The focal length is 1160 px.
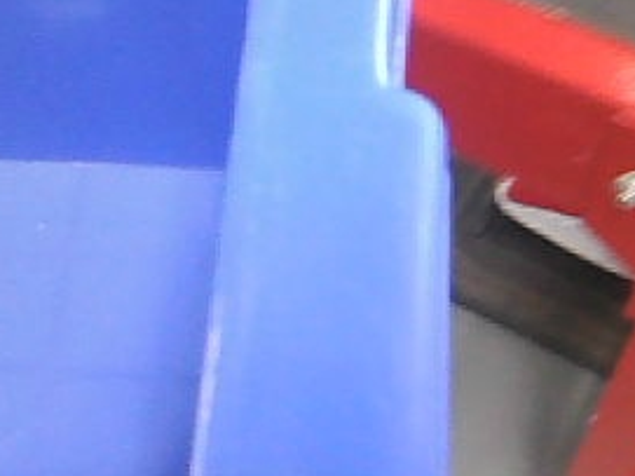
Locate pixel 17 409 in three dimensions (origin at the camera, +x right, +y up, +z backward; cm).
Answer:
(-7.3, -4.2, -27.7)

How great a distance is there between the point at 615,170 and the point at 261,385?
0.47 meters

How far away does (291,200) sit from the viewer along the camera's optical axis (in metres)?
0.11

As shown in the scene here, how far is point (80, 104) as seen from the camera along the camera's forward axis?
0.902 feet

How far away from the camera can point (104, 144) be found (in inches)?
11.90

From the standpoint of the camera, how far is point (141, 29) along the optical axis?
10.41 inches

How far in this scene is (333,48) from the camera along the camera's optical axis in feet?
0.38

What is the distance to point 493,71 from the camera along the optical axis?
52.2 centimetres

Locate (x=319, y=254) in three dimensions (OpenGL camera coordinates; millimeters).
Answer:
(0, -2, -104)

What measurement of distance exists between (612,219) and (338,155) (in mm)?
467

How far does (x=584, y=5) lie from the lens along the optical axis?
571 millimetres

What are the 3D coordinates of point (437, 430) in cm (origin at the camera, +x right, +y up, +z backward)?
(1.0, -1.6, -9.6)

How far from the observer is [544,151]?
545 millimetres

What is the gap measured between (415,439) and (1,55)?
19.0 centimetres

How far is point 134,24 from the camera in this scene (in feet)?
0.85
